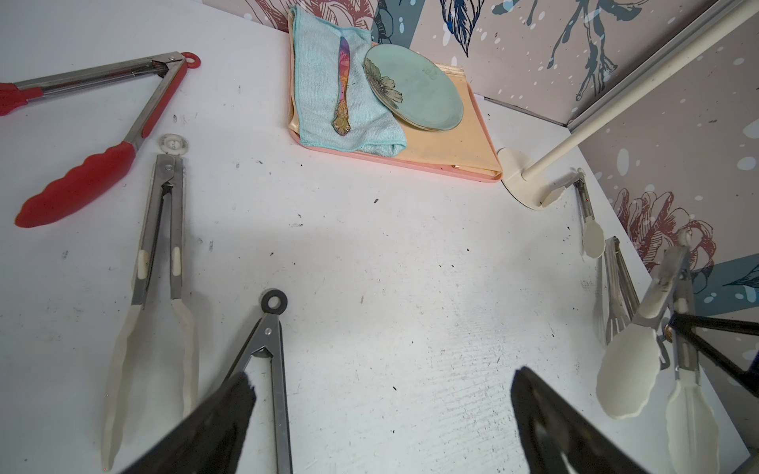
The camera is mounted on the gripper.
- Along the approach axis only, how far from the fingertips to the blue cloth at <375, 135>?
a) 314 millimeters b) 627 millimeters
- a
